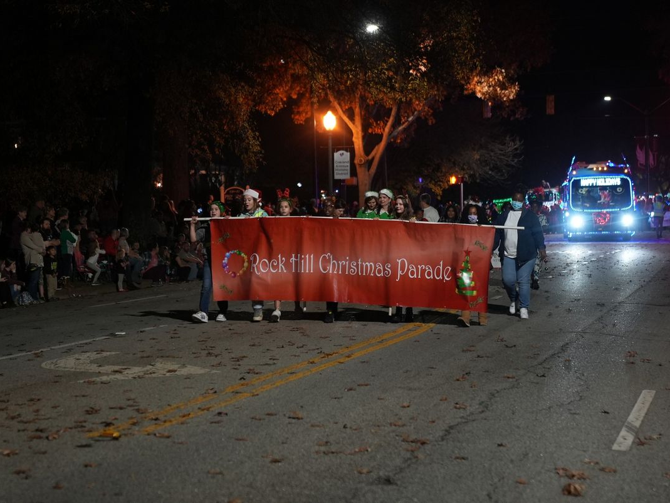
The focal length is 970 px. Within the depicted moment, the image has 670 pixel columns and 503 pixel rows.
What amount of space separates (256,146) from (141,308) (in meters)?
13.7

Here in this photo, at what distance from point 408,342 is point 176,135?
815 inches

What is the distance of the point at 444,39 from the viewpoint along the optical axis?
34.9 metres

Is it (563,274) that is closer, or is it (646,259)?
(563,274)

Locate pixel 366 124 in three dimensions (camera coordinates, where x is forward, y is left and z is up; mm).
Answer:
(47675, -1578, 6265)

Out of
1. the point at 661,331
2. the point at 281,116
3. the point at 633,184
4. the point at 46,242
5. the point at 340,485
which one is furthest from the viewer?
the point at 281,116

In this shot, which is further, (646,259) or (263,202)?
(263,202)

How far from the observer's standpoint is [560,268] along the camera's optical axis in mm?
24977

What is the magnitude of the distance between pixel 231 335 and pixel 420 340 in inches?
98.5

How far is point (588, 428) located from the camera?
7357 millimetres

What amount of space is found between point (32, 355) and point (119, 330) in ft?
7.68

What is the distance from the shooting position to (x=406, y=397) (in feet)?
27.8

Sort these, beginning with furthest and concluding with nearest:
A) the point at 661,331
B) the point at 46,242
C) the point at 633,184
the point at 633,184 > the point at 46,242 > the point at 661,331

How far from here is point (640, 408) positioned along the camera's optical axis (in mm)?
8054

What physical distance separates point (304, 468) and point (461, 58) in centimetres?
3075

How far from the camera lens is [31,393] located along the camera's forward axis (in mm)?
8792

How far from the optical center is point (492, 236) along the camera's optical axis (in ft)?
45.4

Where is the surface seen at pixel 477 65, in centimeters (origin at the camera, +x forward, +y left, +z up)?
(3704, -546, 714)

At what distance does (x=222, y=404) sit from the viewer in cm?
817

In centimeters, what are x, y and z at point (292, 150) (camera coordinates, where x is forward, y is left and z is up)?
(5784, 255, 606)

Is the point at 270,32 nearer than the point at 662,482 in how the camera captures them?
No

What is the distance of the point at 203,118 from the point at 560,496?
75.8 feet

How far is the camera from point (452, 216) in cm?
1776
